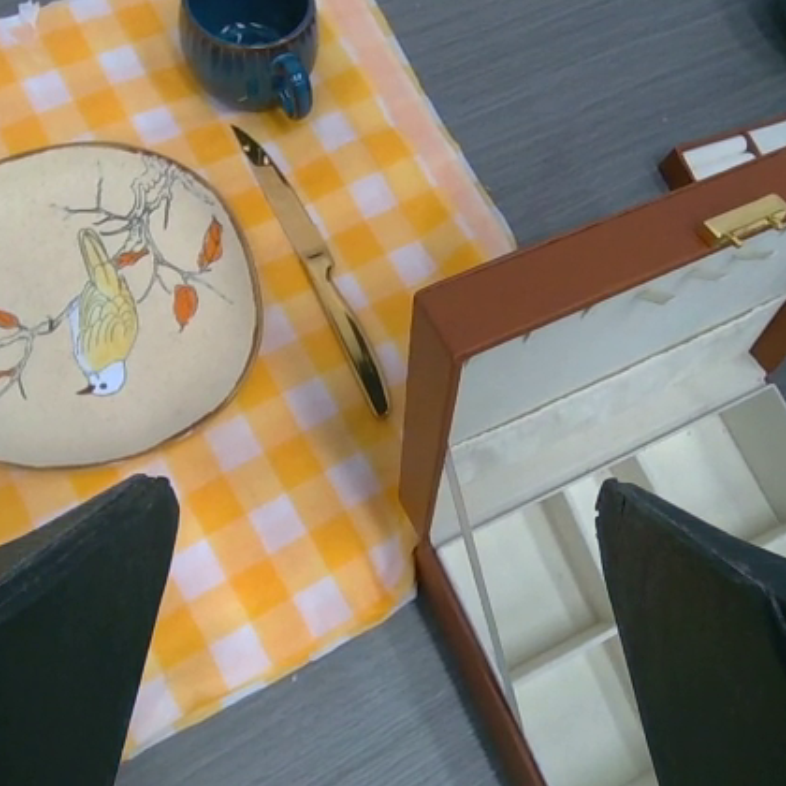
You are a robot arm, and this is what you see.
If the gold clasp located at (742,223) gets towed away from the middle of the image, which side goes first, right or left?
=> right
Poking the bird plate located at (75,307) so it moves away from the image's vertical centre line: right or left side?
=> right
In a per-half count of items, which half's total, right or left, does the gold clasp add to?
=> right
